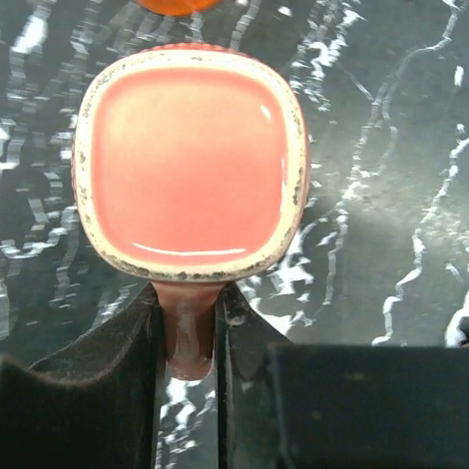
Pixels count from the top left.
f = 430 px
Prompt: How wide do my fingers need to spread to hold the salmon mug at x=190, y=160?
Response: 53mm

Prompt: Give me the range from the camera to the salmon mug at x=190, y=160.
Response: 92mm

